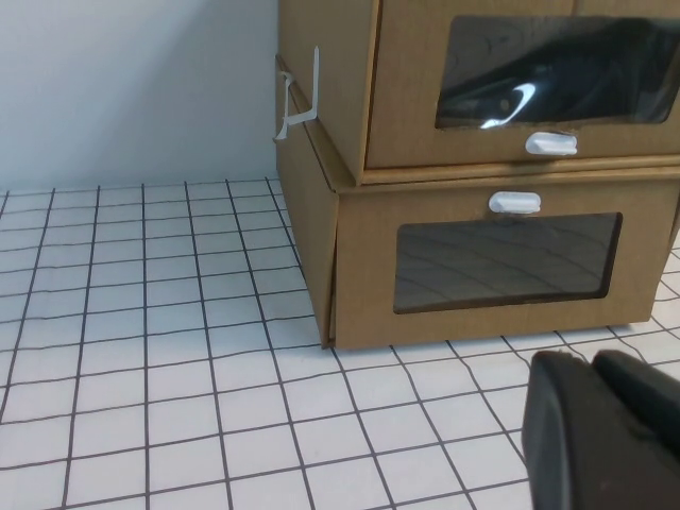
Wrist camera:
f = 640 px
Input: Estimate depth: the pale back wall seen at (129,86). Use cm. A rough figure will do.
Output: 68
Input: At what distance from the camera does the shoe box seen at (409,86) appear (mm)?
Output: 405
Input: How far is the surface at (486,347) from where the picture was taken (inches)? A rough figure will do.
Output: 20
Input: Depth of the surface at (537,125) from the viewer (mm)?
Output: 444
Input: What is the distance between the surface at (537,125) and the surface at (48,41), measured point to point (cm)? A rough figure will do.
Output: 48
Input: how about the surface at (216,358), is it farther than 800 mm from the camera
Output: nope
